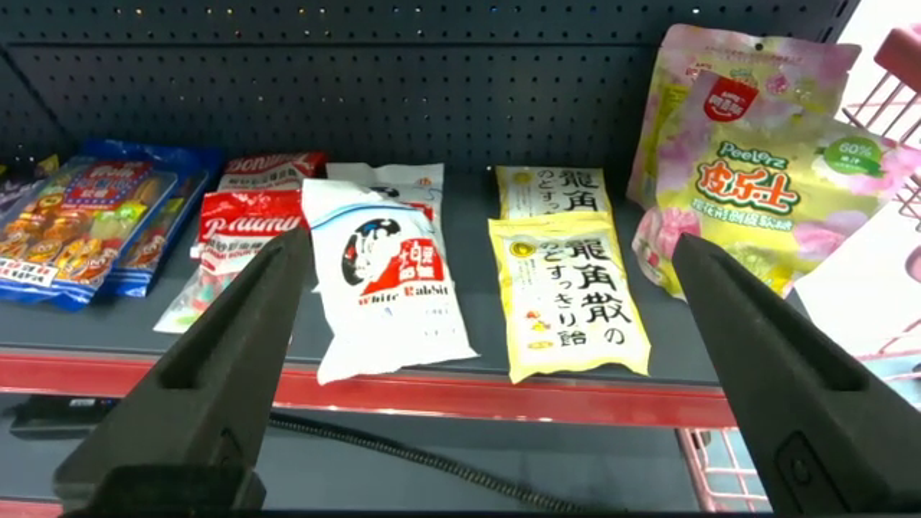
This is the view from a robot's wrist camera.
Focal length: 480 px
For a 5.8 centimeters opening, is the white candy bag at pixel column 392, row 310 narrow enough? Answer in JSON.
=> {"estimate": false}
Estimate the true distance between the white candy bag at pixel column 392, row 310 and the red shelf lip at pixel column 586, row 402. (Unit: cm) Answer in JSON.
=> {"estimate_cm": 15.8}
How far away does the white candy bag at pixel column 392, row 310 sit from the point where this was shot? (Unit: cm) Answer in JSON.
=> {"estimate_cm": 34.8}
